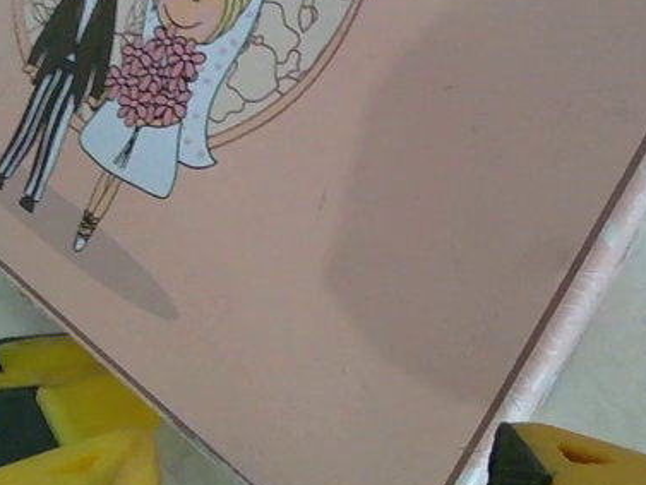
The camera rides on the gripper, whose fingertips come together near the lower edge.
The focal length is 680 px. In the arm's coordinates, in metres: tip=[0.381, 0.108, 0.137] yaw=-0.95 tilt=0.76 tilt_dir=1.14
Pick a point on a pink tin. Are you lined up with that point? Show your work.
Pink tin: pixel (461, 139)
Spot straight below the gripper: (414, 428)
Error right in the image ≈ 0.013 m
Error up in the image ≈ 0.054 m
Image right, in the arm's axes = (cos(yaw), sin(yaw)) = (cos(-0.95), sin(-0.95)) = (0.582, -0.813)
Image up, in the arm's axes = (-sin(yaw), cos(yaw)) = (0.813, 0.582)
Move = error right × image right + error up × image up = 0.013 × (0.582, -0.813) + 0.054 × (0.813, 0.582) = (0.051, 0.021) m
Target = tip + move = (0.381, 0.108) + (0.051, 0.021) = (0.432, 0.129) m
Distance to move = √(0.051² + 0.021²) = 0.055 m
Lined up (within 0.02 m)? 0.055 ≥ 0.02, so no
